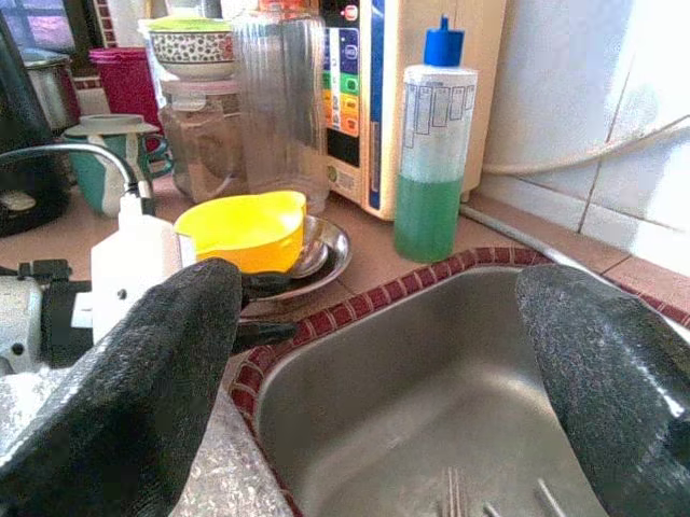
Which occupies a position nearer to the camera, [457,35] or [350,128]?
[457,35]

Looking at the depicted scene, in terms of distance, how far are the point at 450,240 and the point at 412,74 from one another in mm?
152

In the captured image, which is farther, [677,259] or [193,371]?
[677,259]

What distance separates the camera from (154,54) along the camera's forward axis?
1.536 feet

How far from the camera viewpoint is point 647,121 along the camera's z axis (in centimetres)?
38.3

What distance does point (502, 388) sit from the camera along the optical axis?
452 mm

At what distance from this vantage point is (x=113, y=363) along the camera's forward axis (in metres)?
0.060

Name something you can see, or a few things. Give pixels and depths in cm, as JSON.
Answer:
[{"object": "steel plate", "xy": [323, 253], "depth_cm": 38.5}]

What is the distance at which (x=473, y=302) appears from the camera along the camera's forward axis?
1.420ft

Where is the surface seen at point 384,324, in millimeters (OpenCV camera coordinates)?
(35, 63, 378)

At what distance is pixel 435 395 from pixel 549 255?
0.593 feet

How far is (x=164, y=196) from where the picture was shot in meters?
0.549

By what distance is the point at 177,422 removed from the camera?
0.067m

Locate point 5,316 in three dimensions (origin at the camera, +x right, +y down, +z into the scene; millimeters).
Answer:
(-160, 30, 204)

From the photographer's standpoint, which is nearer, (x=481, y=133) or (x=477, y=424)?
(x=477, y=424)

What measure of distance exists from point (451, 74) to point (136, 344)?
1.090 feet

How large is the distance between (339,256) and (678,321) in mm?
273

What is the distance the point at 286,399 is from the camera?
327 millimetres
